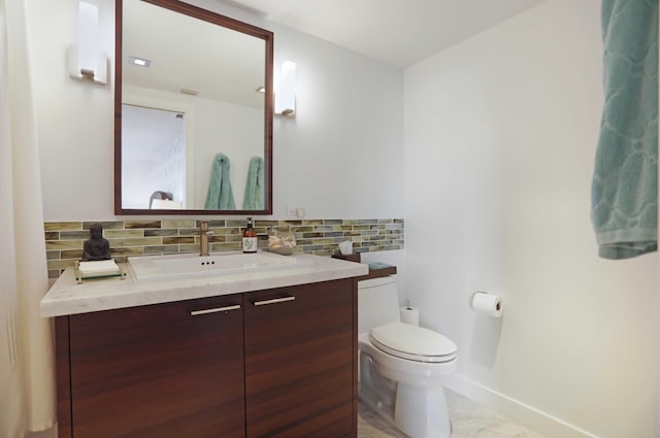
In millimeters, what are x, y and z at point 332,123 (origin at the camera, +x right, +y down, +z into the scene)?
(17, -627, 2221)

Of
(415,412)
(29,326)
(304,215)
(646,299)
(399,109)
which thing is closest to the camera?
(29,326)

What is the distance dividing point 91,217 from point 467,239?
2029mm

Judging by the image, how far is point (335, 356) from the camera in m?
1.42

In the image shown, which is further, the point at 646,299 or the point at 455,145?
the point at 455,145

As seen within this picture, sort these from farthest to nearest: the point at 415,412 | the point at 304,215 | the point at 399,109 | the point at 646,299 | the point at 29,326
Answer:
the point at 399,109, the point at 304,215, the point at 415,412, the point at 646,299, the point at 29,326

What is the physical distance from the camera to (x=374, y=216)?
7.97 ft

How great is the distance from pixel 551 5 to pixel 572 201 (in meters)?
1.02

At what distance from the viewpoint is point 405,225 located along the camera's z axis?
2586mm

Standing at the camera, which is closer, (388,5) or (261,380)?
(261,380)

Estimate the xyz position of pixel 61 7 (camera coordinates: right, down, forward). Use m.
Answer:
(-1.12, -0.88, 1.41)

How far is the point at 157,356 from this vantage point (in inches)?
40.7

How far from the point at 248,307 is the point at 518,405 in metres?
1.67

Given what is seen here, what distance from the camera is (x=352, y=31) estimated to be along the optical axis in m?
2.07

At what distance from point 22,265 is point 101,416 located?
1.95 ft

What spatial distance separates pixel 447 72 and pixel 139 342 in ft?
7.50

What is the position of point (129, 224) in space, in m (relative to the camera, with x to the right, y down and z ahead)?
(-0.92, 0.02, 1.55)

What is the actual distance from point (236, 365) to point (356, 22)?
1.89m

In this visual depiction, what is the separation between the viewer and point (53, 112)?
1.41 meters

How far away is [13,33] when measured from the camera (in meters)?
1.14

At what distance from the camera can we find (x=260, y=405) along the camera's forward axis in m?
1.21

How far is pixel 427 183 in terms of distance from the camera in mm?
2410

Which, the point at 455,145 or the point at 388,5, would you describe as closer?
the point at 388,5
